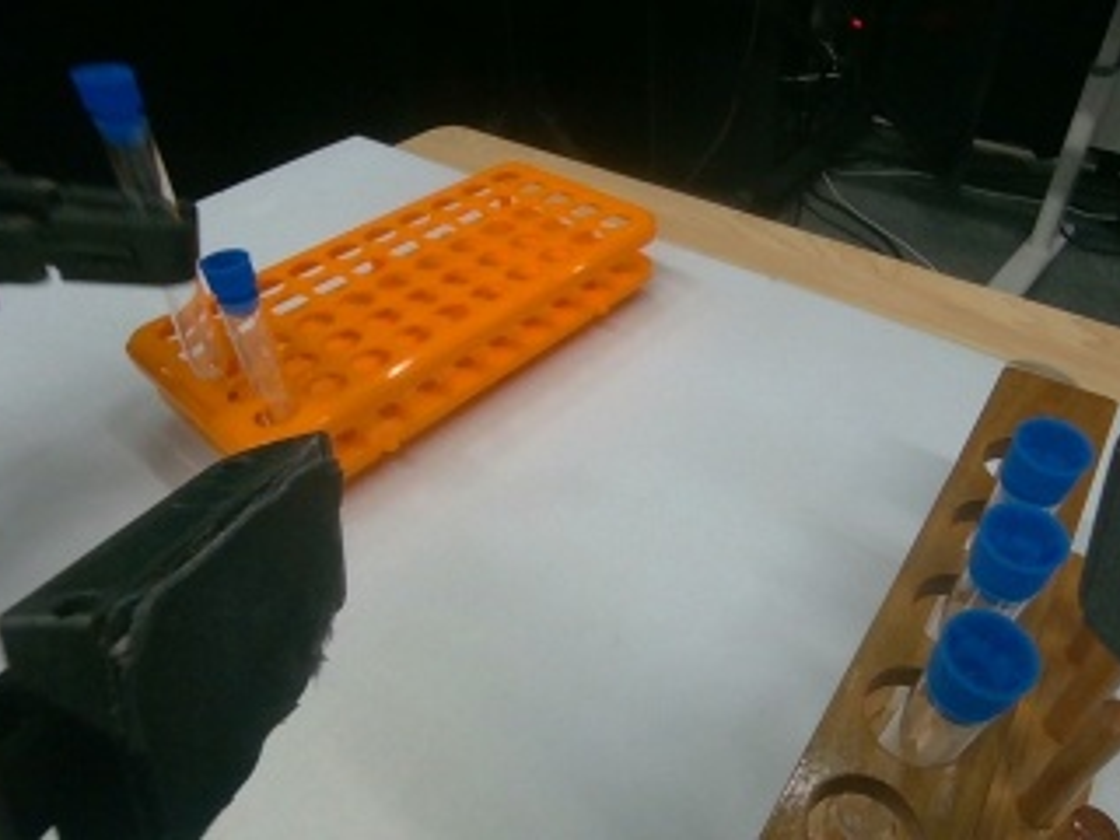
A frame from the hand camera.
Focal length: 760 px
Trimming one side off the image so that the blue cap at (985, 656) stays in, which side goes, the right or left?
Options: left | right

left

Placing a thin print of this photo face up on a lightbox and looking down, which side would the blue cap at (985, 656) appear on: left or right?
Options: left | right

right

